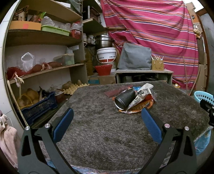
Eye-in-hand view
How far back from the lens is the black ribbed cup at pixel (125,99)? (Unit: centimeters) Use a full sentence. -> The distance from the camera to the black ribbed cup at pixel (125,99) is 29.4 centimeters.
Looking at the picture, what's the actual width of the black ribbed cup at pixel (125,99)? (Unit: centimeters) Use a full sentence. -> The estimated width of the black ribbed cup at pixel (125,99) is 5.2 centimeters.
I need to know which of the white bucket at pixel (106,55) and the grey shaggy table cover at pixel (101,128) is farther from the camera. Use a full sentence. -> Between the white bucket at pixel (106,55) and the grey shaggy table cover at pixel (101,128), the object deeper in the scene is the white bucket.
how long is the black ribbed cup at pixel (125,99)
(Unit: centimeters) Use a full sentence. -> The physical length of the black ribbed cup at pixel (125,99) comes to roughly 9.3 centimeters.
